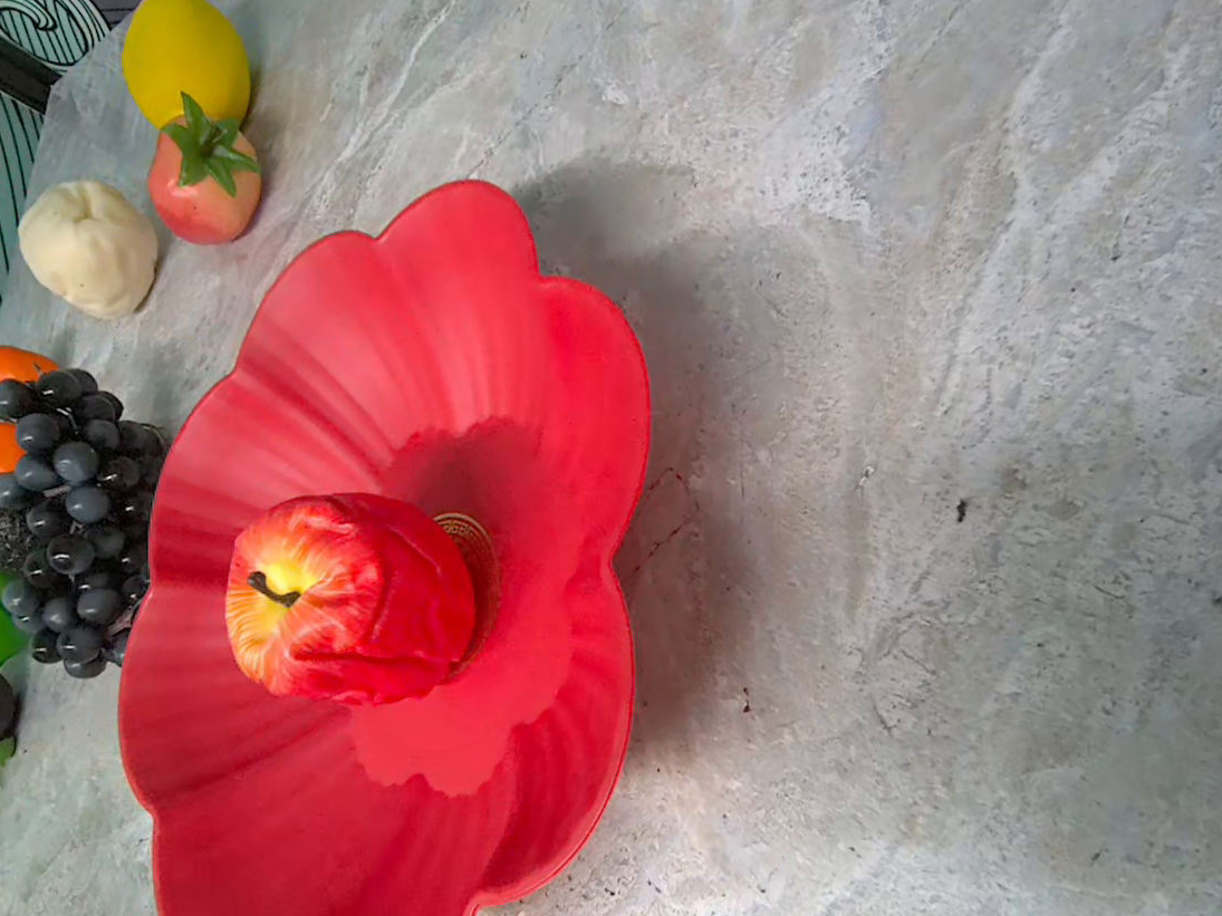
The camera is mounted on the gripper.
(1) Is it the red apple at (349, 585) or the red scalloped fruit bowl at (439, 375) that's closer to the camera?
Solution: The red apple is the nearer one.
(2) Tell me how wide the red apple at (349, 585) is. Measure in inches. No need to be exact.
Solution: Around 3 inches across.
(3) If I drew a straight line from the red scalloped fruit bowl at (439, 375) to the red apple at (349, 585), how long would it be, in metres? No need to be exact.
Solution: Looks like 0.10 metres.
